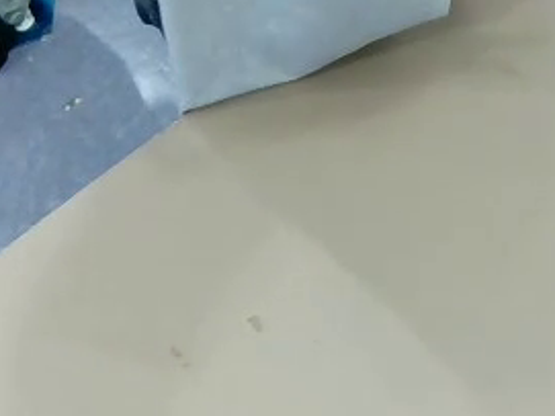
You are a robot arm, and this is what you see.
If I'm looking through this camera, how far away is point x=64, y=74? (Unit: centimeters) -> About 188 cm
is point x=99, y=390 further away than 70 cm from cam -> Nope
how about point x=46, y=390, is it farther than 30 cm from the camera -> Yep
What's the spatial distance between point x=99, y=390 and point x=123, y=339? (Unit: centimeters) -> About 4 cm
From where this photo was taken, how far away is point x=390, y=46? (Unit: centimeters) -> About 59 cm
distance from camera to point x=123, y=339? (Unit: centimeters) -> About 51 cm
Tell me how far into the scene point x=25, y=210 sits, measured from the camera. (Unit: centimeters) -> About 169 cm
